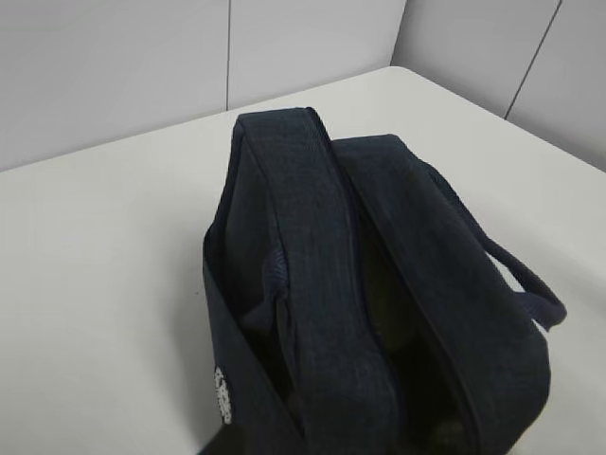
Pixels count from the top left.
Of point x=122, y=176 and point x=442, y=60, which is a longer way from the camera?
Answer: Of point x=122, y=176 and point x=442, y=60, the one farther from the camera is point x=442, y=60.
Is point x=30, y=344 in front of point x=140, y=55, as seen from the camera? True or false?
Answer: true
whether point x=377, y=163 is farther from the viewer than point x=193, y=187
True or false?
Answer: false
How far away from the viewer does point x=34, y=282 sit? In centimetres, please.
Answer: The estimated depth of point x=34, y=282 from the camera is 41.2 cm.
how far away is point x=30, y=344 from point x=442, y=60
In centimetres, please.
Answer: The estimated distance from point x=30, y=344 to point x=442, y=60 is 74.2 cm.
